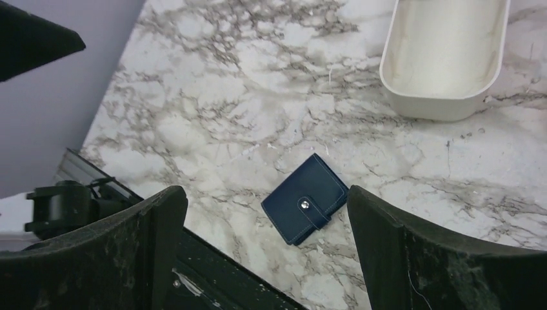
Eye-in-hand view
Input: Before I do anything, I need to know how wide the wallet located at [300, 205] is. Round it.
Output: 0.10 metres
